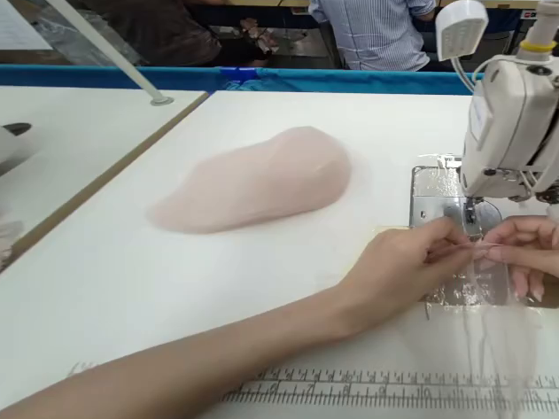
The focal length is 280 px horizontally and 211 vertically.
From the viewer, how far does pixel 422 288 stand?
0.662ft

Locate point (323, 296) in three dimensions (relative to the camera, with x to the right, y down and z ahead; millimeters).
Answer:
(33, 84, 231)

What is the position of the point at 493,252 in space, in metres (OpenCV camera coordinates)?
(0.170, 0.056, 0.205)

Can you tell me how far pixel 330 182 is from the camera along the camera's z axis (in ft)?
1.041

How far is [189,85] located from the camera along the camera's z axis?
2.254ft

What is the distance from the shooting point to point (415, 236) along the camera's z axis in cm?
20.2

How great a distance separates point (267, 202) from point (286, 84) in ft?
1.524

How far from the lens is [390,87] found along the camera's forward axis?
540 millimetres

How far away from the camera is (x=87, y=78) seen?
55.9cm

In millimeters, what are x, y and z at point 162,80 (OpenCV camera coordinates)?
(-239, -366, 710)

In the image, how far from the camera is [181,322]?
1.235 feet

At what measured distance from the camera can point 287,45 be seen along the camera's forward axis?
143.4 cm

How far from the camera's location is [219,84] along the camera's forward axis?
2.196 feet
